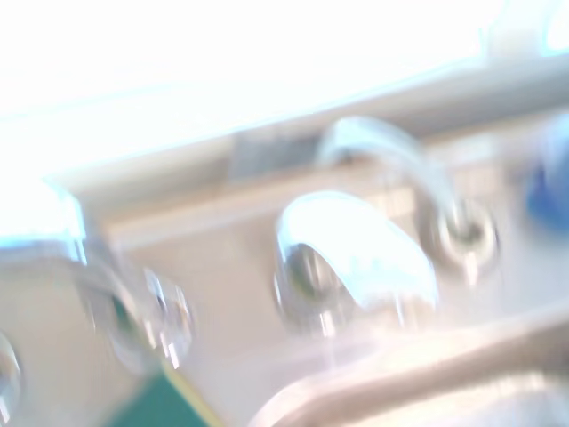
- Pixel 272,304: less than 9.6 inches from camera? (Y/N)
- N
- What's the distance to pixel 9,303 from the camera position? Round it. Use a full sentence.
- In camera coordinates, pixel 9,303 has a depth of 14 inches.
- Tell me which of pixel 371,60 and pixel 544,300 is more distant from the lens. Use a full sentence.
- Checking pixel 371,60 against pixel 544,300, the farther from the camera turns out to be pixel 371,60.
- In this picture, how far from the camera is pixel 156,309? Round it. Use a full sentence.
- Relative to the camera, pixel 156,309 sits at a depth of 13 inches.
- Am I right that pixel 143,85 is closer to the camera than pixel 224,340, or not? (Y/N)
- N
- What is the direct line distance between pixel 143,85 and pixel 371,60? Round it. Use a full sentence.
- A straight line from pixel 143,85 to pixel 371,60 would be 7 inches long.
